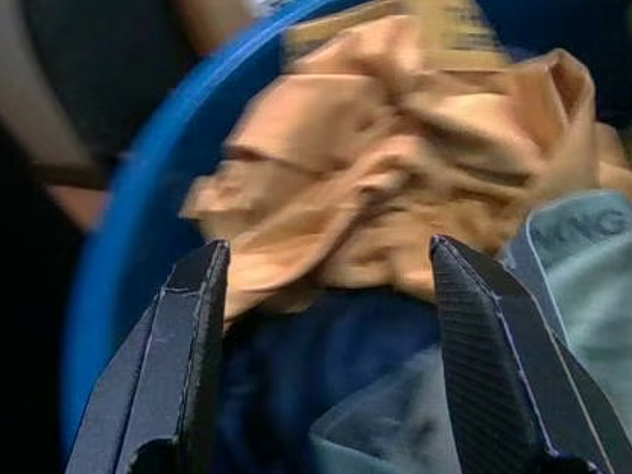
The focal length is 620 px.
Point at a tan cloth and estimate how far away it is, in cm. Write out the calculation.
Position in the image: (382, 146)
Edge pixels: (204, 231), (593, 88)
Apparent size = sqrt((593 - 204)**2 + (231 - 88)**2) = 414 px
Real size ~ 15.6 cm
Distance = focal length * real size / apparent size = 620 * 15.6 / 414 = 23.4 cm
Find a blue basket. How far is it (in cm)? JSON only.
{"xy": [122, 272], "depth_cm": 23.8}
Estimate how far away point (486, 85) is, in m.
0.242
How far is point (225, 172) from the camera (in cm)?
26.1
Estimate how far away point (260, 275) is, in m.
0.230
